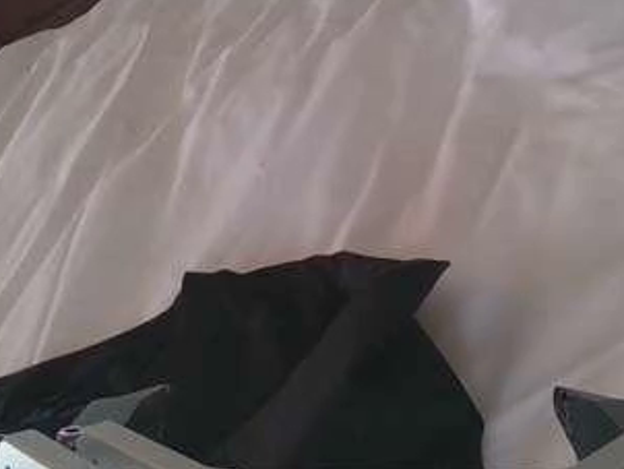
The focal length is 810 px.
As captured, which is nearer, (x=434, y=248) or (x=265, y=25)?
(x=434, y=248)

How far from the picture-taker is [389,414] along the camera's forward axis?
33.1 centimetres

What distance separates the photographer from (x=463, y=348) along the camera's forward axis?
0.366 metres

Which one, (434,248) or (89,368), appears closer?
(434,248)

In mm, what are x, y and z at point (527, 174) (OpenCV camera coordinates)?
(117, -33, 437)

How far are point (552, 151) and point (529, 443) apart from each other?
0.187 meters

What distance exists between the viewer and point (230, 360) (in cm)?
43.4

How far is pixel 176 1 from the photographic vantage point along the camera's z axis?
47.49 inches

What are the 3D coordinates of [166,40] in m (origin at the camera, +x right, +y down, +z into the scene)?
(-0.186, -0.250, 1.040)

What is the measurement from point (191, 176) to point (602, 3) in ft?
1.091

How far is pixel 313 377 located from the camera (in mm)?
352

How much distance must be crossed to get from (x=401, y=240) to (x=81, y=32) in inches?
43.15

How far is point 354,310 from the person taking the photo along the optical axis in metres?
0.363

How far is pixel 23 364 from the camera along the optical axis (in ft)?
1.770

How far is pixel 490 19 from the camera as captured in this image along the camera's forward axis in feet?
1.955

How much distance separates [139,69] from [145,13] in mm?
294

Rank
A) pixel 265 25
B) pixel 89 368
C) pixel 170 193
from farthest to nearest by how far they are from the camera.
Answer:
pixel 265 25, pixel 170 193, pixel 89 368

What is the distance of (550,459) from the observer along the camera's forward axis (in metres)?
0.298

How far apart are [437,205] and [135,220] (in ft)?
0.905

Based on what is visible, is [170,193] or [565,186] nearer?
[565,186]

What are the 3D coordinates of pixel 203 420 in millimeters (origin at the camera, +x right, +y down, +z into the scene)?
(-54, 93, 406)

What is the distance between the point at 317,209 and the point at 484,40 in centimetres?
18.5

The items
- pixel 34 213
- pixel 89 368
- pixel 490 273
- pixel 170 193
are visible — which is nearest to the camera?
pixel 490 273
